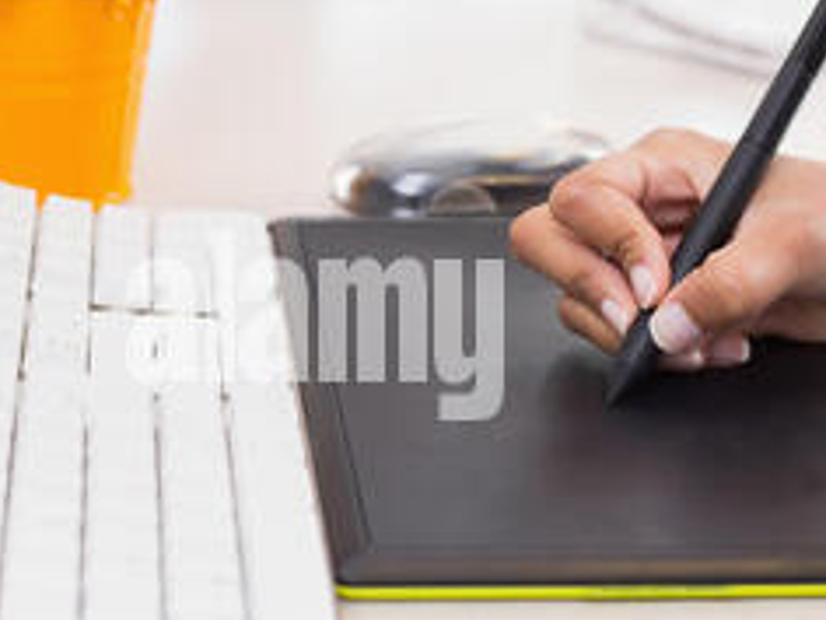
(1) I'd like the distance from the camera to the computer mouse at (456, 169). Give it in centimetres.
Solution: 112.2 centimetres.
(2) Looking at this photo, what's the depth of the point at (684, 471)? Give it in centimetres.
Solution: 89.7 centimetres.
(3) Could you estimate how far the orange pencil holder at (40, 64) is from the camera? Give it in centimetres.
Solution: 108.4 centimetres.
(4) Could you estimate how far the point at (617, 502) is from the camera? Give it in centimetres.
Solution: 88.0 centimetres.
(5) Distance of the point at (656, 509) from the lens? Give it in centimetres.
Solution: 87.7 centimetres.
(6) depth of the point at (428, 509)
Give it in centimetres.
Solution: 87.7 centimetres.
